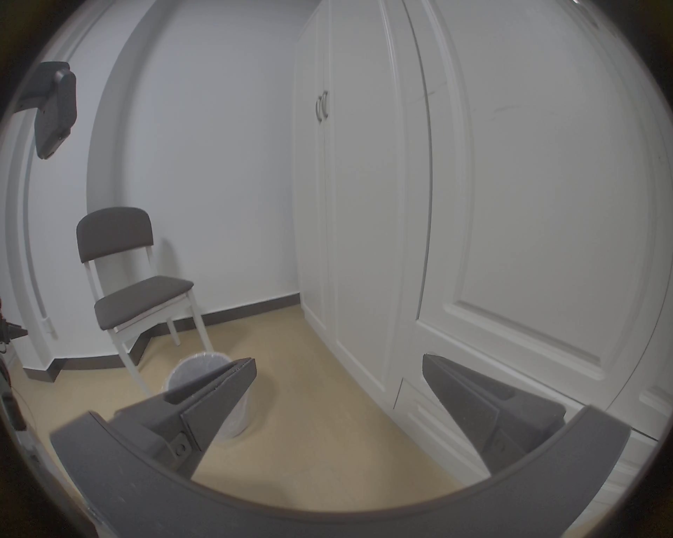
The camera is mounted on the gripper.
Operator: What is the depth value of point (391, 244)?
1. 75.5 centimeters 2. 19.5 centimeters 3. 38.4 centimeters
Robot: 3
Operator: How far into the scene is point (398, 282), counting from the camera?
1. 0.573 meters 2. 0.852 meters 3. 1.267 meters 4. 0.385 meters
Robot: 4
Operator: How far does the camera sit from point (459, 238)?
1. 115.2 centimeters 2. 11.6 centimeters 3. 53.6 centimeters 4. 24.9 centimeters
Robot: 4
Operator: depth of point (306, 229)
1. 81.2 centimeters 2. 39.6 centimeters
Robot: 1
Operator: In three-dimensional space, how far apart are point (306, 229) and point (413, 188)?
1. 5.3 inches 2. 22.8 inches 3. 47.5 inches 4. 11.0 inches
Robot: 2
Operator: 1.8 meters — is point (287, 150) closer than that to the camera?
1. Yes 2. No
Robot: 1
